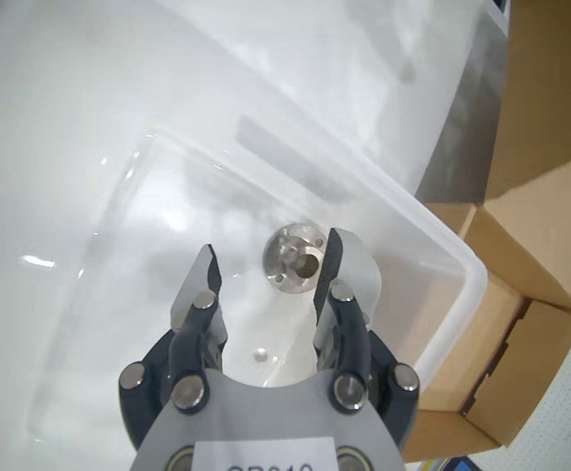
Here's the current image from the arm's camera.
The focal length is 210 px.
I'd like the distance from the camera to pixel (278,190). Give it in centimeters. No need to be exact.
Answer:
That's 17 centimeters.
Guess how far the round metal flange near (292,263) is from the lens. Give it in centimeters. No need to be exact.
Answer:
Roughly 18 centimeters.
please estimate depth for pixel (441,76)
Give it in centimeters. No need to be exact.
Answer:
Estimated at 19 centimeters.
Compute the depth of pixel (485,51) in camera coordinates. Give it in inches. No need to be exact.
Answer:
About 8 inches from the camera.
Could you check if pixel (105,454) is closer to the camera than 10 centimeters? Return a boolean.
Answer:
false
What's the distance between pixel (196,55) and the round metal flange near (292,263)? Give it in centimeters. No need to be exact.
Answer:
That's roughly 17 centimeters.
